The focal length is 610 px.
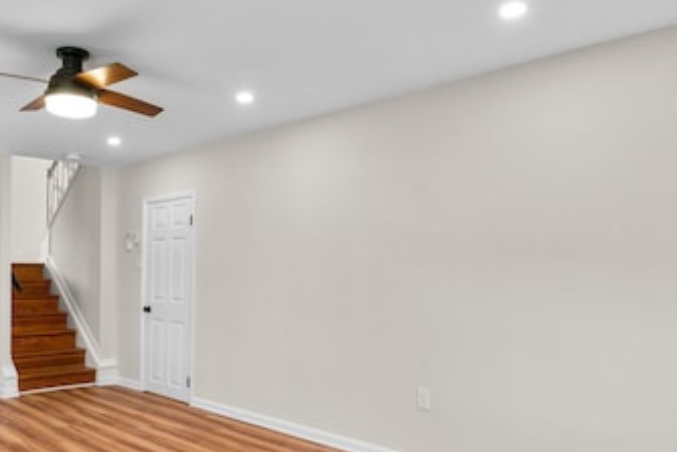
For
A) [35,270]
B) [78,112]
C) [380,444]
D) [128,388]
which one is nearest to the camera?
[78,112]

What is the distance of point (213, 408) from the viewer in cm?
568

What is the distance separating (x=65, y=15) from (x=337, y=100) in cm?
217

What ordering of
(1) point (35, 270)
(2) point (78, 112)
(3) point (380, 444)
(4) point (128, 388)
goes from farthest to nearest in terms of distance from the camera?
(1) point (35, 270)
(4) point (128, 388)
(3) point (380, 444)
(2) point (78, 112)

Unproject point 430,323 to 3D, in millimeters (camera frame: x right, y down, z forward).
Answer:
(599, 669, 4251)

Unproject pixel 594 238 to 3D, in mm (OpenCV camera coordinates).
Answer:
(1376, 81, 3647)

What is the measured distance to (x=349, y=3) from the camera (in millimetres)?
3023

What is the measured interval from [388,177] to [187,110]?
1.64m

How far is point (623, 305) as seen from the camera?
3.54 m

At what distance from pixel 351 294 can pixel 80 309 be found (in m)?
4.27

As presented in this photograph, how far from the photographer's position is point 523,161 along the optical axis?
3.94m

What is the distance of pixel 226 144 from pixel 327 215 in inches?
58.7

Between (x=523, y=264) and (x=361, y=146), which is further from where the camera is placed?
(x=361, y=146)

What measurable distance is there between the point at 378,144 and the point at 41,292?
5.44 m

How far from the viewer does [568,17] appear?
333cm

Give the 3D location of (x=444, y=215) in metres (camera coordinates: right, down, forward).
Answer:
(0.68, -0.06, 4.25)

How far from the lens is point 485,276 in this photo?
4035 mm

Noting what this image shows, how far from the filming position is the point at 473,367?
4.03 metres

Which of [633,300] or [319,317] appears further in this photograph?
[319,317]

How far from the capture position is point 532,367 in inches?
150

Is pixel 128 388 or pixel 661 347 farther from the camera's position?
pixel 128 388

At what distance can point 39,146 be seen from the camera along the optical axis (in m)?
5.76

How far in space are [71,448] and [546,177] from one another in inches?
148
